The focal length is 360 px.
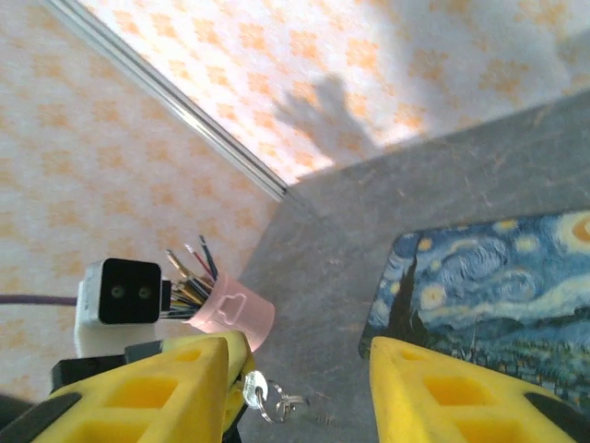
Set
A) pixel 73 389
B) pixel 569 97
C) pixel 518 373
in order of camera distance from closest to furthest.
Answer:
pixel 73 389, pixel 518 373, pixel 569 97

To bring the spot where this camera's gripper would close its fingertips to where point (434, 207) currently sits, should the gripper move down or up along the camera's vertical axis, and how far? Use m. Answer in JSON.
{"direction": "up", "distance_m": 0.049}

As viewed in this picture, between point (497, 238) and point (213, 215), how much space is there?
658 mm

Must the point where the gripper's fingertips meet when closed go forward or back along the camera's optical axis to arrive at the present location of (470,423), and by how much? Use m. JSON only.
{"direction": "back", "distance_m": 0.035}

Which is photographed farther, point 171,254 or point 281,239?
point 281,239

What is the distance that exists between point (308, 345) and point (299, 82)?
429 mm

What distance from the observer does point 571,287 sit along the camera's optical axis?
0.703 feet

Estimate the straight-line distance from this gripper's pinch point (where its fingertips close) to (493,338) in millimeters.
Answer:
189

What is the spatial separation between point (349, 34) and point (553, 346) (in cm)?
45.4

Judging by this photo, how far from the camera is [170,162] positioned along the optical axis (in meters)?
0.79

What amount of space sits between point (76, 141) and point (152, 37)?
0.25 meters

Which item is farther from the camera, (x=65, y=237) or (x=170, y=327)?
(x=170, y=327)

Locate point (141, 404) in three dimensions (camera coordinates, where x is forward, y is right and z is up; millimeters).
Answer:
(72, -32, -38)

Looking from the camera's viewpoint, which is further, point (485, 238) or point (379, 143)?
point (379, 143)

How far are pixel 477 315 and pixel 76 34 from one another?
84.9 centimetres

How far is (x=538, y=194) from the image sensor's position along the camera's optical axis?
1.170ft

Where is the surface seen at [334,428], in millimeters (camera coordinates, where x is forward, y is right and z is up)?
(366, 36, -215)

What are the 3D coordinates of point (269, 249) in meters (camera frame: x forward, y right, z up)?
(0.736, -0.059, -0.063)

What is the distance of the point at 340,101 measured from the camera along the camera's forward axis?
616 millimetres

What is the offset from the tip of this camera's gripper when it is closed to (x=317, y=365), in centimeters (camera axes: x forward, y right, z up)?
(34.4, 2.3, -14.4)

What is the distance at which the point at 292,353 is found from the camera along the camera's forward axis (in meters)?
0.49

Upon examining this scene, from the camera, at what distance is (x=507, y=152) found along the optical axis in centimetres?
42.1

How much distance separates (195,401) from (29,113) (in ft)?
2.57

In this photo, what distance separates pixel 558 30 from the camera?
38.8cm

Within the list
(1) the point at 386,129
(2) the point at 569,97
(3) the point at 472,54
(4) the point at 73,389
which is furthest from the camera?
(1) the point at 386,129

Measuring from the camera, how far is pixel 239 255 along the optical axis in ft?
2.79

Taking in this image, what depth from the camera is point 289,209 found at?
2.573 feet
